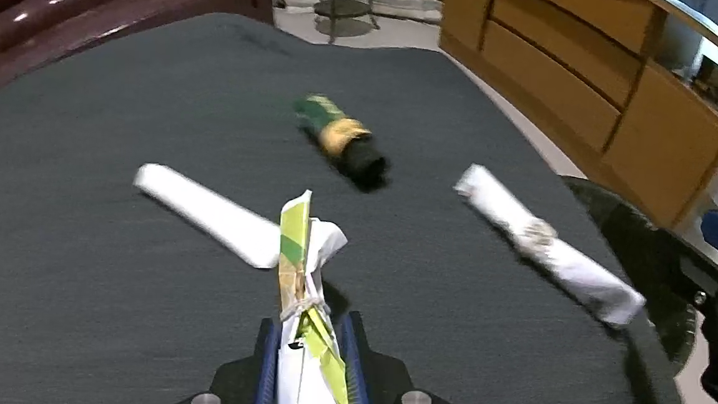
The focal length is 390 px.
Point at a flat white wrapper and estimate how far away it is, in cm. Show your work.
Position in the image: (204, 214)
Edge pixels: (199, 229), (221, 196)
Span in the image = √((221 − 199)² + (229 − 196)²) = 40 px
True span ≈ 2.0 cm
Distance from the camera = focal length × true span / span in the image = 390 × 2.0 / 40 = 19.5 cm
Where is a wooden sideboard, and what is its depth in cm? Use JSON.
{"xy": [585, 64], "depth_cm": 84.6}
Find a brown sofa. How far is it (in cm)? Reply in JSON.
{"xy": [79, 2], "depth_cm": 126.4}
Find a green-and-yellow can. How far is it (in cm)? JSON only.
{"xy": [341, 133], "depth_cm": 19.8}
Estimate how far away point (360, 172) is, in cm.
19.3
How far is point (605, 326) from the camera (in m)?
0.135
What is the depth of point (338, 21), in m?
1.639
